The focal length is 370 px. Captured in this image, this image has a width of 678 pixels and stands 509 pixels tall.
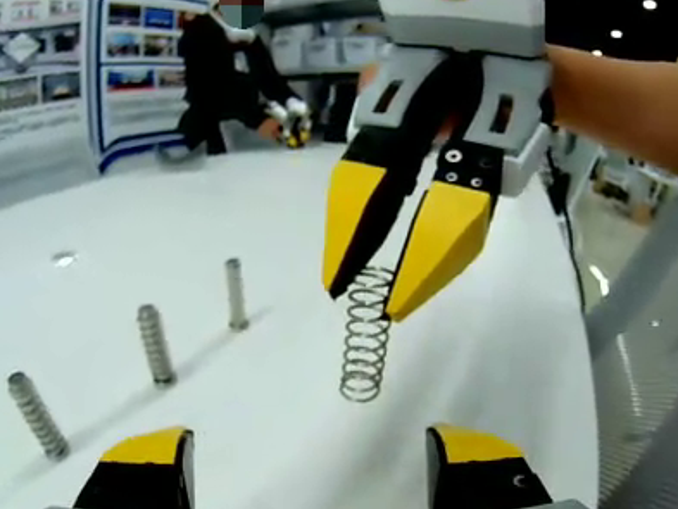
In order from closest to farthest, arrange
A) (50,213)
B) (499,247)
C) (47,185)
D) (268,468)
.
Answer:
(268,468), (499,247), (50,213), (47,185)

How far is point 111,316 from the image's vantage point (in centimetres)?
27.7

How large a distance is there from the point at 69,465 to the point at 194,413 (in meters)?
0.086

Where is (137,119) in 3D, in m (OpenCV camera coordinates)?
(-1.316, -0.905, 2.041)

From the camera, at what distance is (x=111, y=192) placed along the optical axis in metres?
0.757

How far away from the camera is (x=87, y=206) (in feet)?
2.094

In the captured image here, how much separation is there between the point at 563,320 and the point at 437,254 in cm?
28.3

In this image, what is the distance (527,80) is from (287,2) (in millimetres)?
3010

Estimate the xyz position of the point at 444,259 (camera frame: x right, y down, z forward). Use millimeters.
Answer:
(32, 1, 106)

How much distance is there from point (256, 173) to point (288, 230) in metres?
0.496

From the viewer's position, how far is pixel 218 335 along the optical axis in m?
0.271

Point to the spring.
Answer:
(366, 335)

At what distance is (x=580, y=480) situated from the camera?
0.474ft

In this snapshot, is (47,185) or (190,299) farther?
(47,185)

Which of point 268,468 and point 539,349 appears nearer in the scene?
point 268,468

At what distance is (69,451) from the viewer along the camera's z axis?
0.473ft

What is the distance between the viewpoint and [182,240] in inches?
18.08

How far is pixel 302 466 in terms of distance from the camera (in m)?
0.167
